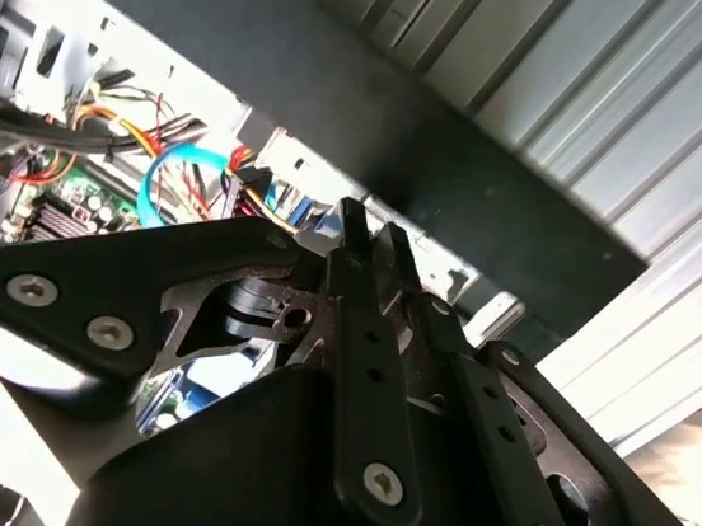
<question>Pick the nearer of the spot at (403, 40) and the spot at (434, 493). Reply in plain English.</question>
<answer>Comparing the spot at (403, 40) with the spot at (434, 493), the nearer to the camera is the spot at (434, 493).</answer>
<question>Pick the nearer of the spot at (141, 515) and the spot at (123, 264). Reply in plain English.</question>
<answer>Comparing the spot at (141, 515) with the spot at (123, 264), the nearer to the camera is the spot at (141, 515).</answer>
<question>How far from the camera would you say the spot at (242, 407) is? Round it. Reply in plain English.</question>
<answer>The scene depth at the spot at (242, 407) is 3 in.</answer>
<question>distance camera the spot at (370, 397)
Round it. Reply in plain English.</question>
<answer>By my estimate, the spot at (370, 397) is 3 in from the camera.</answer>
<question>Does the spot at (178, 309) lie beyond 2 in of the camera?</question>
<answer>Yes.</answer>
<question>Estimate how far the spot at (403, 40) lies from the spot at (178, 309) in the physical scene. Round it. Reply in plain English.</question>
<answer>The spot at (178, 309) and the spot at (403, 40) are 10 in apart.</answer>
